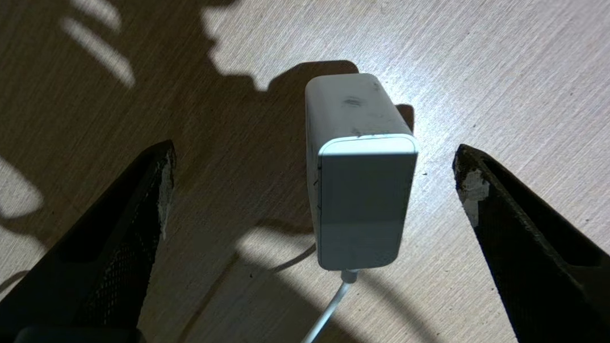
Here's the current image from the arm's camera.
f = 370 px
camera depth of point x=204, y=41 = 0.147 m
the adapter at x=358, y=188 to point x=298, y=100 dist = 0.061 m
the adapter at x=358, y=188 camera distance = 0.111 m
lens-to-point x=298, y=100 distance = 0.157 m
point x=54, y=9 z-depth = 0.140 m
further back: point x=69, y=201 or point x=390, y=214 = point x=69, y=201
